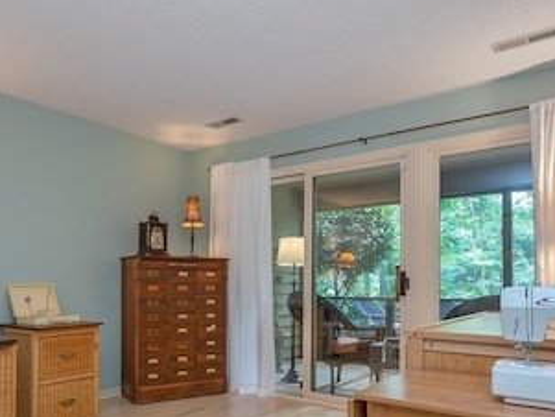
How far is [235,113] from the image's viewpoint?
4066 millimetres

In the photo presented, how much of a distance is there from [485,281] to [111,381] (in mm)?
3180

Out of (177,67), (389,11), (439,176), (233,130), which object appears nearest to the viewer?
(389,11)

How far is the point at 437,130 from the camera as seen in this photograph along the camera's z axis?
3.79 metres

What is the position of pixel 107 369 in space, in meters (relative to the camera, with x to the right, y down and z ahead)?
(-1.53, 1.45, 3.94)

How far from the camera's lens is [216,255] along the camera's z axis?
4.70 metres

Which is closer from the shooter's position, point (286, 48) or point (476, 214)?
point (286, 48)

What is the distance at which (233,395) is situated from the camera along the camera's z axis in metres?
4.16

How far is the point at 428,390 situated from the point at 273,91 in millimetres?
2703

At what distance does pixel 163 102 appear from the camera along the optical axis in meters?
3.75

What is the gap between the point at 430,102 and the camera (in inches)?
151

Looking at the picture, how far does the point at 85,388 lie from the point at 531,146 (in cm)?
351

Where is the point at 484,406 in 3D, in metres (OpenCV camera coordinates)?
(0.52, 0.51, 1.19)

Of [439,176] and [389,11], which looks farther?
[439,176]

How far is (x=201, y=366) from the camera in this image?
13.6 ft

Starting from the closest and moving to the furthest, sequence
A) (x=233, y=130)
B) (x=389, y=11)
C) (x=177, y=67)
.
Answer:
(x=389, y=11)
(x=177, y=67)
(x=233, y=130)

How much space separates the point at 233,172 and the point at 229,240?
0.67 meters

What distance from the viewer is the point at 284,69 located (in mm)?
3291

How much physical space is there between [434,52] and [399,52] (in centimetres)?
21

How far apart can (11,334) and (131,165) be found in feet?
6.29

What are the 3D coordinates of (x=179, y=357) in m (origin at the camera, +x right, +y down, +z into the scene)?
(-0.89, 1.34, 4.02)

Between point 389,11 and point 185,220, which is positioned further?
point 185,220

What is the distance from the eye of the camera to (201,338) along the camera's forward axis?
418cm
